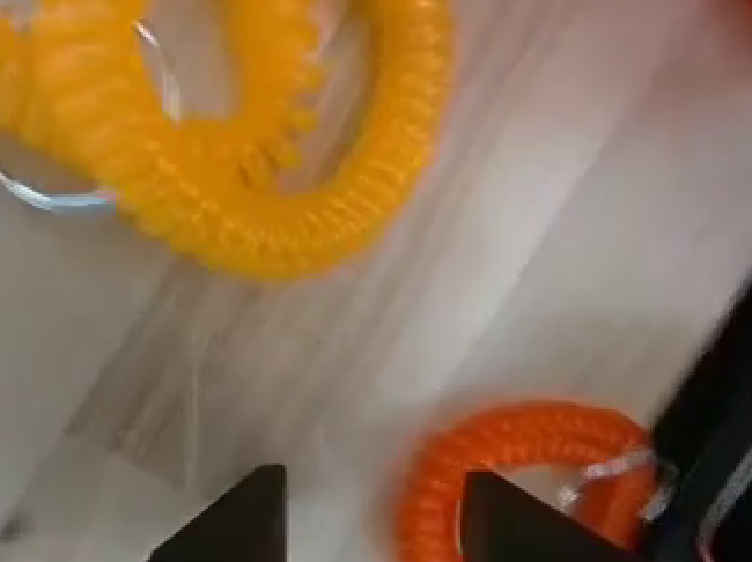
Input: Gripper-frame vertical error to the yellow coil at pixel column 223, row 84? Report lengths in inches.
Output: 2.2 inches up
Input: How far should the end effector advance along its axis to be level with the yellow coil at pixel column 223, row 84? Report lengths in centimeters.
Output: 1.2 centimeters
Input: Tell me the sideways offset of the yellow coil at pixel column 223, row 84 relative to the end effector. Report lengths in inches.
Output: 0.8 inches left
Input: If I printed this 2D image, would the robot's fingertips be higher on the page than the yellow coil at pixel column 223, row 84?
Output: no
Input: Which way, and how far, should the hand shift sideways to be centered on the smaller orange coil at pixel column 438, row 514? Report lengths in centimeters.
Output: 1.3 centimeters right
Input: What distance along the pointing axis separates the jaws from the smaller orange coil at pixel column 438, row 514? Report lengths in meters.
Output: 0.011 meters
